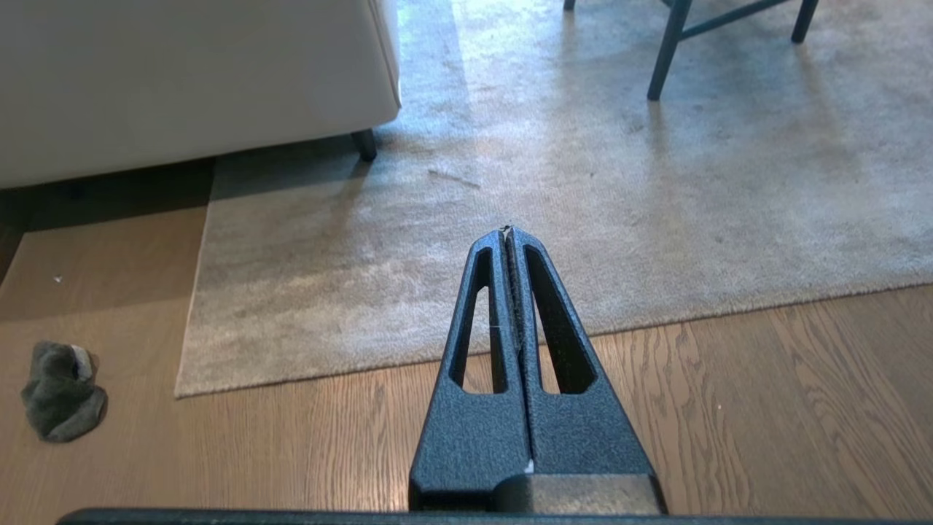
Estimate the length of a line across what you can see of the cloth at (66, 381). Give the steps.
Physical size: about 15.5 cm
Opposite edges: (56, 443), (73, 345)
Size in the image = sqrt((73 - 56)^2 + (443 - 345)^2) = 99 px
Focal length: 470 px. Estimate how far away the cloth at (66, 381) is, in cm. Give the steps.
Distance = focal length * physical size / size in the image = 470 * 15.5 / 99 = 73.6 cm
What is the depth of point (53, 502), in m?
0.718
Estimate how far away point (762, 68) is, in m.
1.013
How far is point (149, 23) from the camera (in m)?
0.618
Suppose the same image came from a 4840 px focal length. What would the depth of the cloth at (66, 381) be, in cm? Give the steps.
Distance = focal length * physical size / size in the image = 4840 * 15.5 / 99 = 757.8 cm
